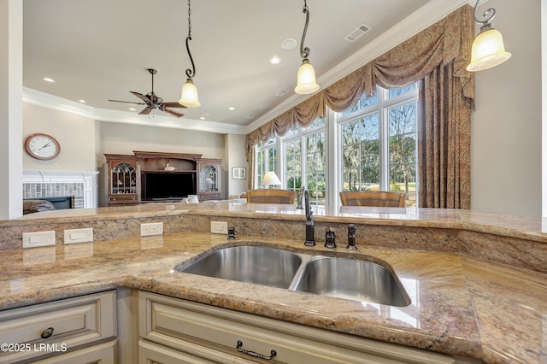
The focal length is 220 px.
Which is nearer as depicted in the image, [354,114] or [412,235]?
[412,235]

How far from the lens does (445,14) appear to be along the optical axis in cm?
210

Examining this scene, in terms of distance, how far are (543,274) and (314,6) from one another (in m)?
2.52

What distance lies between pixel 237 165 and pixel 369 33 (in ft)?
15.8

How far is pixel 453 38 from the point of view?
201 cm

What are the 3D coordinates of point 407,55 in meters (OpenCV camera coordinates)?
(1.46, -1.38, 2.41)

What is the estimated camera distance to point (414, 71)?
7.64 ft

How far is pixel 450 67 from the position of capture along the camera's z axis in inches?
80.8

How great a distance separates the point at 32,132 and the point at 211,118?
3.49 m

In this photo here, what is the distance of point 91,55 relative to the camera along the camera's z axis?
9.77 ft

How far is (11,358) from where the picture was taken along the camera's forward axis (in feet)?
2.16

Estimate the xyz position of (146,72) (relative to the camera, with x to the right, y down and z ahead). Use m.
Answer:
(-1.97, -1.71, 3.44)

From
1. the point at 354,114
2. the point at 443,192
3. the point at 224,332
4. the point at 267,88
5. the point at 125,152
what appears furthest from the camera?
the point at 125,152

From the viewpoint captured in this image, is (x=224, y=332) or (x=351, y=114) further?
(x=351, y=114)

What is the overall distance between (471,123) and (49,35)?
452 centimetres

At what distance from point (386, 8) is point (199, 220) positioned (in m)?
2.68

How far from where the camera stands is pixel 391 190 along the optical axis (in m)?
2.89

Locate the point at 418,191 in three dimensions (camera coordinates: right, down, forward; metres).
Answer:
(1.61, 0.11, 2.45)

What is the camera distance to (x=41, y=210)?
10.2 feet

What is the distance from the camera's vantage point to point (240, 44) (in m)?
2.77

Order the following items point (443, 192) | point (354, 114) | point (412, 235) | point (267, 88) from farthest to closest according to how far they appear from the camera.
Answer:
1. point (267, 88)
2. point (354, 114)
3. point (443, 192)
4. point (412, 235)

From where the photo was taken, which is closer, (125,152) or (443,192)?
(443,192)

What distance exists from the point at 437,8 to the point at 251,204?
257cm
